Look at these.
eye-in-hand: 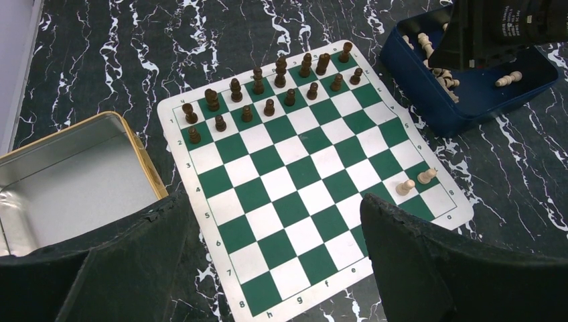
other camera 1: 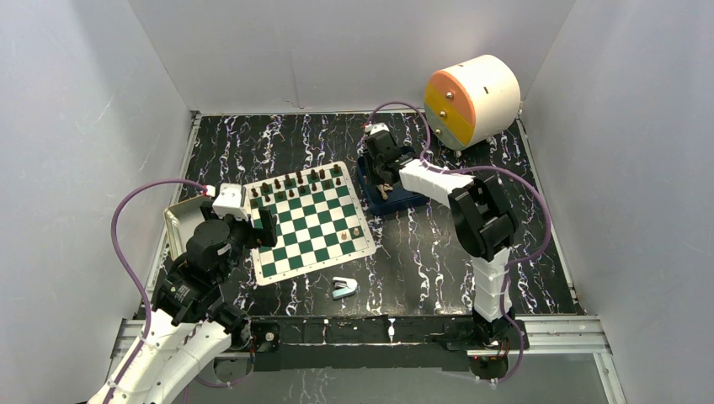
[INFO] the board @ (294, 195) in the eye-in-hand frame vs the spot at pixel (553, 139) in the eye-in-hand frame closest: board @ (294, 195) in the eye-in-hand frame
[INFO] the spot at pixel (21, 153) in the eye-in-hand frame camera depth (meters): 0.340
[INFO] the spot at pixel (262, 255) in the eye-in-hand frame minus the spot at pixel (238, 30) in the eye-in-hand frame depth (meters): -0.138
